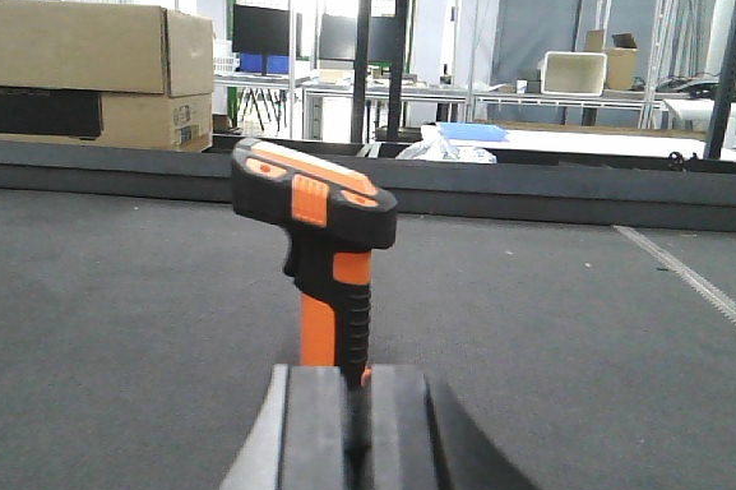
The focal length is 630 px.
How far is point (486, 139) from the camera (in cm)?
218.0
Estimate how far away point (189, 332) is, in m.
0.564
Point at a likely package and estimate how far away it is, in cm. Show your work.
Pixel: (41, 70)
Endpoints: (75, 143), (82, 3)
Span in pixels = √((82 − 75)² + (143 − 3)²) = 140 px
Actual span ≈ 21.9 cm
Distance from the camera = focal length × actual span ÷ span in pixels = 630 × 21.9 ÷ 140 = 98.5 cm
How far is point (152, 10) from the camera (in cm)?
96.9
